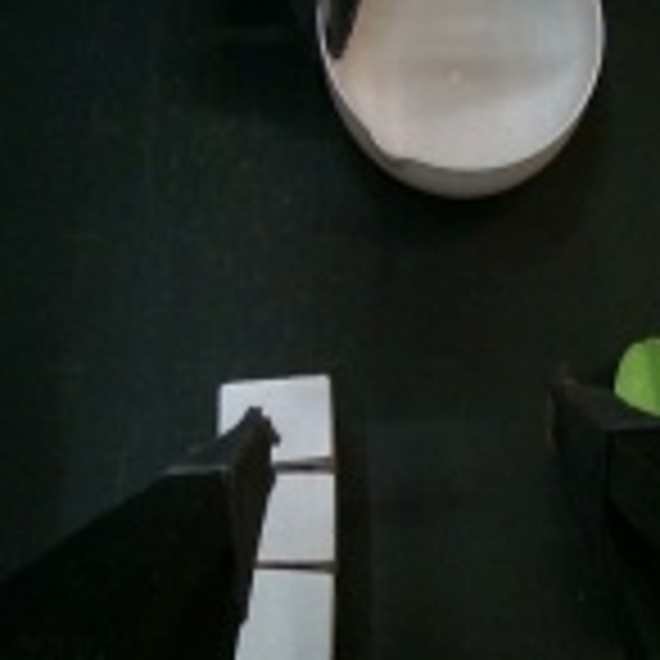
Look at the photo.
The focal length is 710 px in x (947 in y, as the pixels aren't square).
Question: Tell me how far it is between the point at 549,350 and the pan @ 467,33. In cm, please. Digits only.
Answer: 10.7

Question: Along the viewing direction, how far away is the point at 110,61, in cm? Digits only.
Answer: 30.1

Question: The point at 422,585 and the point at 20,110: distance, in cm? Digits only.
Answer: 21.1

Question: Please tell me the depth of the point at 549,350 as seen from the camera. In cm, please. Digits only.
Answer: 25.8

